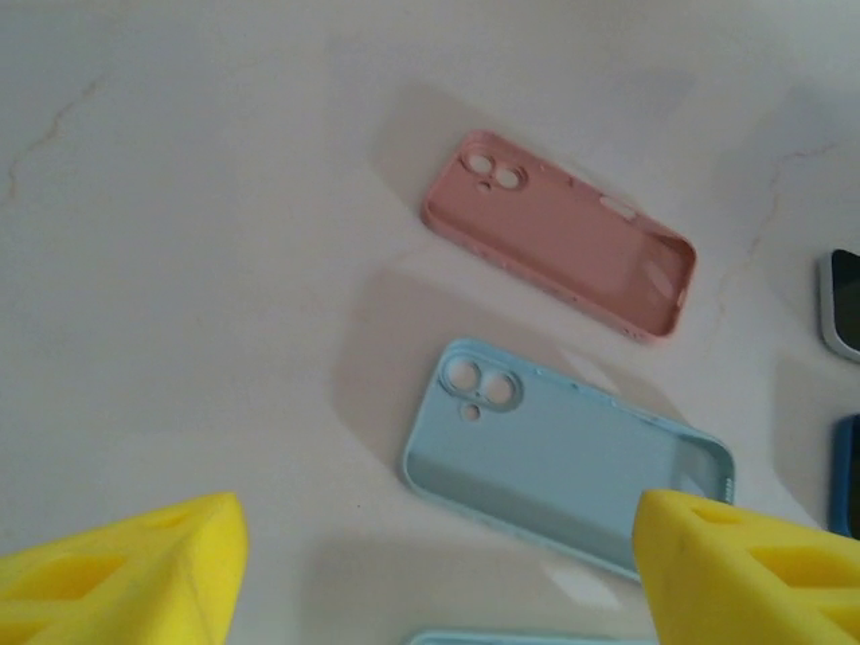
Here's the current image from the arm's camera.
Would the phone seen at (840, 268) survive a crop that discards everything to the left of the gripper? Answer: yes
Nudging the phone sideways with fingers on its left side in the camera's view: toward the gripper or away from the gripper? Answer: away from the gripper
